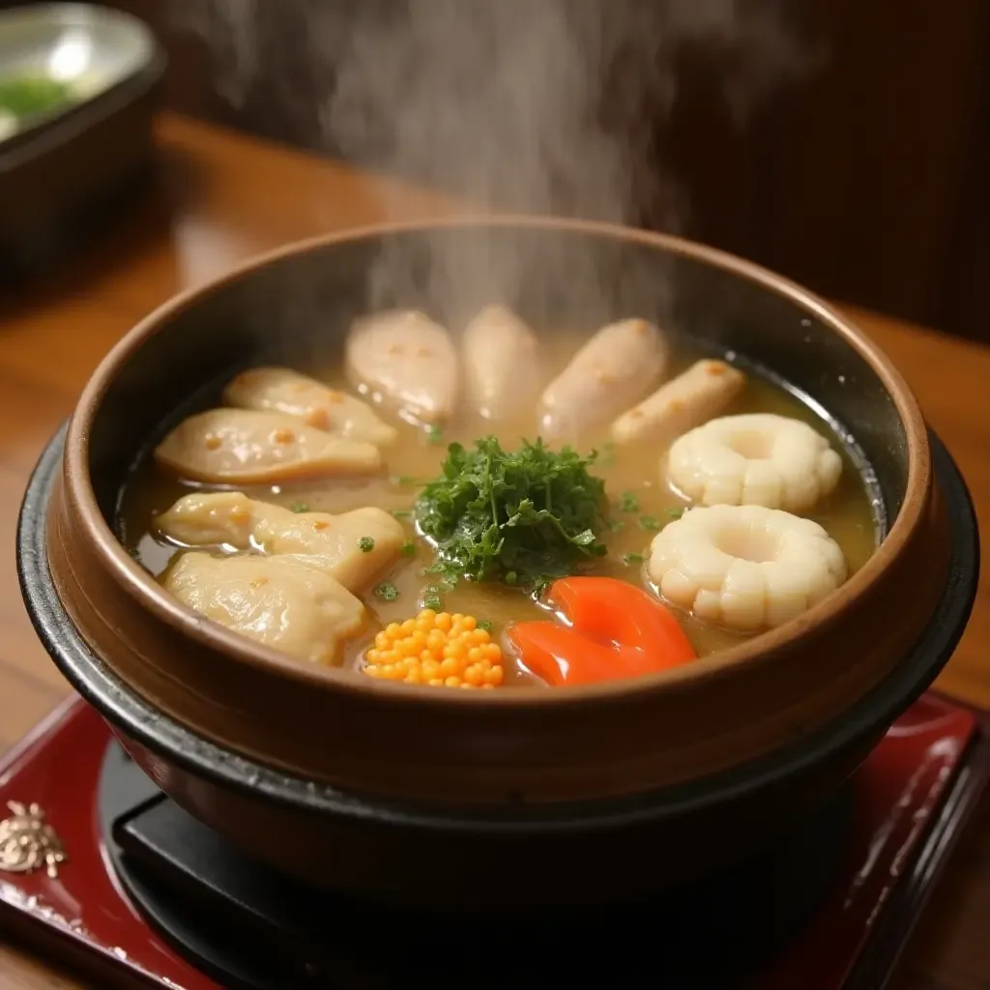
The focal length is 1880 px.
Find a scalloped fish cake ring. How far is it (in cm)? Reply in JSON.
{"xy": [745, 565], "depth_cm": 55.5}
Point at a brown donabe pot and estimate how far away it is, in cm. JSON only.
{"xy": [499, 738], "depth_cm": 46.5}
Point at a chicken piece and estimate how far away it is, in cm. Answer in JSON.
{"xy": [290, 534], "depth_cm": 58.4}
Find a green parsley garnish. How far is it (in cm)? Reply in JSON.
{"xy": [512, 513], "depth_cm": 57.4}
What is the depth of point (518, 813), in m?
0.47
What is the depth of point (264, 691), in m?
0.47
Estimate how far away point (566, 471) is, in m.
0.59
